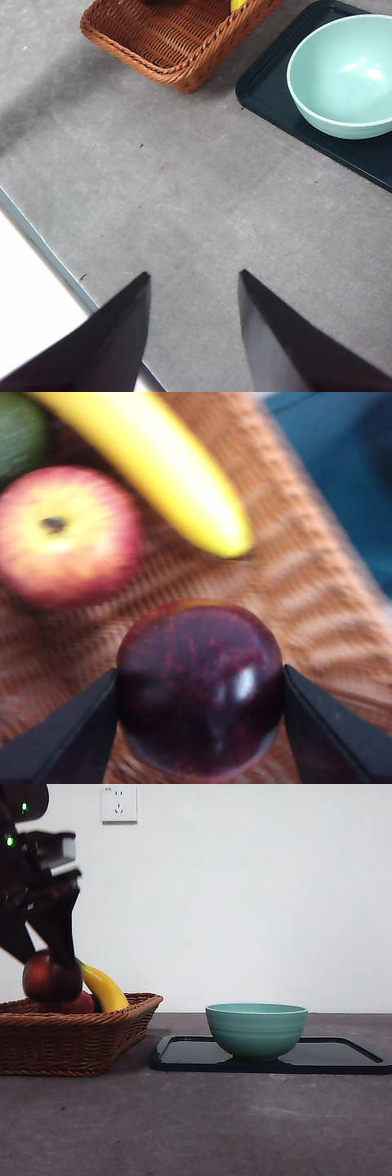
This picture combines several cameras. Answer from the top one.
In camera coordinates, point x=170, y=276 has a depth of thirty-five centimetres.
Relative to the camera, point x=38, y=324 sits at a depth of thirty-seven centimetres.
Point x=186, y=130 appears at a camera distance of forty-two centimetres.
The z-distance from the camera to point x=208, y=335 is thirty-two centimetres.
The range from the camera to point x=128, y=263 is thirty-seven centimetres.
